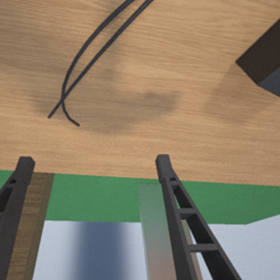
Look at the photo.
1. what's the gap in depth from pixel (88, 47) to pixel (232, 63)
around 3.6 cm
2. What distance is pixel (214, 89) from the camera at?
around 19.3 cm
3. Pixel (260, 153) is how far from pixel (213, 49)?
around 22.9 cm
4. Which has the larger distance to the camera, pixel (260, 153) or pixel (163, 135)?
pixel (260, 153)
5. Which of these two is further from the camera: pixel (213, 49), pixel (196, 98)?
pixel (196, 98)
